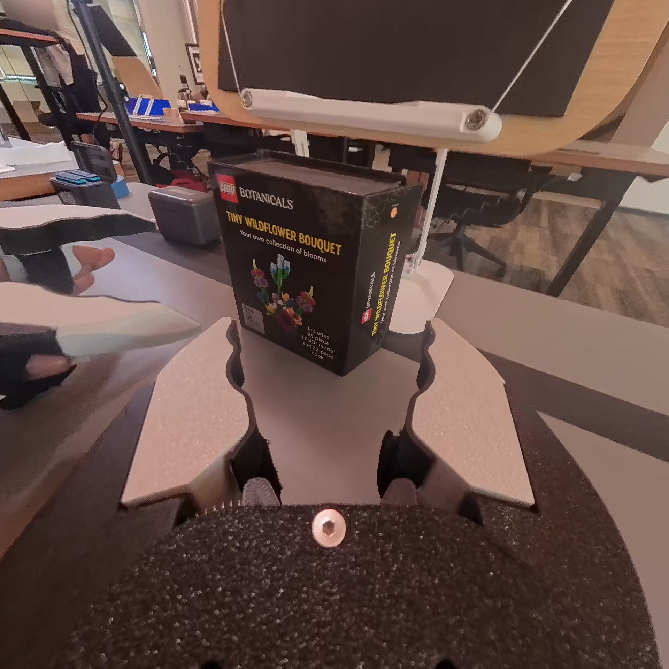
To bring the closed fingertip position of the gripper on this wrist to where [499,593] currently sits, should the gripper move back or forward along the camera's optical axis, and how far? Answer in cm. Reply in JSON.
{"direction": "back", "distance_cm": 10.2}

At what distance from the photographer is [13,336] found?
109mm

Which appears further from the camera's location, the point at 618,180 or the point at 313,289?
the point at 618,180

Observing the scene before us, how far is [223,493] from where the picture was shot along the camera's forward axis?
6.8 cm

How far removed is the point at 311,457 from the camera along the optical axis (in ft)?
0.563

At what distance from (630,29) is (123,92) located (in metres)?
0.850

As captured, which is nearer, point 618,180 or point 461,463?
point 461,463

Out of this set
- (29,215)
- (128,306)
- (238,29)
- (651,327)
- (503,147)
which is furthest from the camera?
(651,327)

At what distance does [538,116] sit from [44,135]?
19.110 feet

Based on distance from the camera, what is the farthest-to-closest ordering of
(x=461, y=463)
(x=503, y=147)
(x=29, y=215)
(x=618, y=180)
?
(x=618, y=180)
(x=503, y=147)
(x=29, y=215)
(x=461, y=463)

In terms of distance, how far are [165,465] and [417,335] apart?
0.771 ft

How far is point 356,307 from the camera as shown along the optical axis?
7.14 inches

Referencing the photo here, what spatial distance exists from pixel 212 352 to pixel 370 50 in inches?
9.61

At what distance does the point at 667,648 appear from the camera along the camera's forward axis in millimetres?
117

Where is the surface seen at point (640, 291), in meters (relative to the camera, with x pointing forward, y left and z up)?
(1.822, -1.987, 0.279)

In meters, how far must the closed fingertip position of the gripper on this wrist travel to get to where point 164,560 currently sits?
0.112

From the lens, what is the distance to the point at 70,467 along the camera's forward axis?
0.159 metres

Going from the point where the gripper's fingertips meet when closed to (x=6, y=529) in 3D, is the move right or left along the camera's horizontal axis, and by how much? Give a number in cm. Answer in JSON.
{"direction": "left", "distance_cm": 15.7}

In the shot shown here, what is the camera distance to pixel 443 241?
5.879ft

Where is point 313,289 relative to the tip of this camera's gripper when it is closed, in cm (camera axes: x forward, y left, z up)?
(4.2, 1.2, 2.2)

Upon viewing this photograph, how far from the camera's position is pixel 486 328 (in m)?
0.280

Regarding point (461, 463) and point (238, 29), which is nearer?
point (461, 463)

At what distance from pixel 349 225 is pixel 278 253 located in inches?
2.33

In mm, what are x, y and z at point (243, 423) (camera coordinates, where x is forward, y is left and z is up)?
(74, 24, -24)

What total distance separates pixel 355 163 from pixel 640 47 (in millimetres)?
1748

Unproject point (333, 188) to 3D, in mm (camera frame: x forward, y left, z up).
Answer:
(143, 0, 74)

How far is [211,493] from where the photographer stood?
0.212 feet
